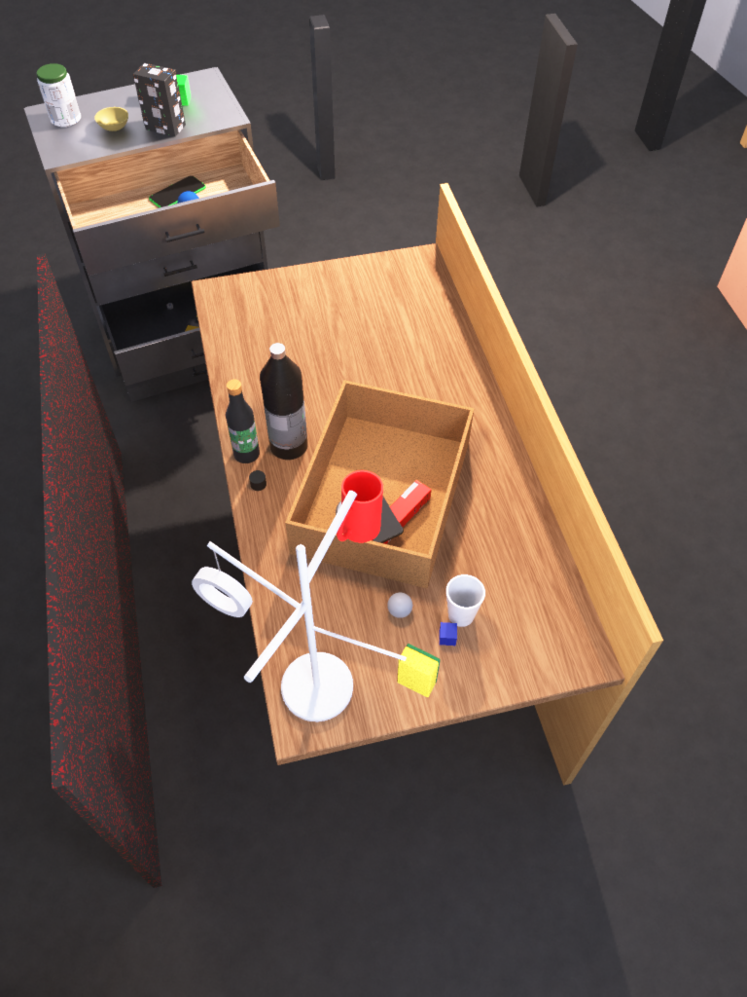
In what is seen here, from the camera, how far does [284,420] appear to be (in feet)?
6.064

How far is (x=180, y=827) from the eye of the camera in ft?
7.015

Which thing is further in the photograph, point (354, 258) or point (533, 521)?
point (354, 258)

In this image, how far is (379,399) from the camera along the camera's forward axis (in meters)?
1.951

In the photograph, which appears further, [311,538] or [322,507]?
[322,507]

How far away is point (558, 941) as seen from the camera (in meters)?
1.997

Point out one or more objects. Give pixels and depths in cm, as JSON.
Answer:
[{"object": "bottle", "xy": [284, 405], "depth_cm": 181.0}, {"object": "block", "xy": [447, 634], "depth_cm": 168.1}]

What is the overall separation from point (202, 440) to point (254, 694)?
910 mm

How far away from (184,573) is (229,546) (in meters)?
0.155

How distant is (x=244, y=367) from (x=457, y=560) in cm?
74.0

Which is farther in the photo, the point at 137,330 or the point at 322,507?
the point at 137,330

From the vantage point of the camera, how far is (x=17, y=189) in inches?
141.40

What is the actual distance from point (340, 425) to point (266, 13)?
3.415 meters

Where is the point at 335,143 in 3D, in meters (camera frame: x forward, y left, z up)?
(3.790, 0.169, 1.559)

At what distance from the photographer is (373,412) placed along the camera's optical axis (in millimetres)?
1993

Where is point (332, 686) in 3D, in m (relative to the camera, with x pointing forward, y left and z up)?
(1.638, 0.079, -0.358)

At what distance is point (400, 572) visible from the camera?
175.2 centimetres

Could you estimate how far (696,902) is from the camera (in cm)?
204.7
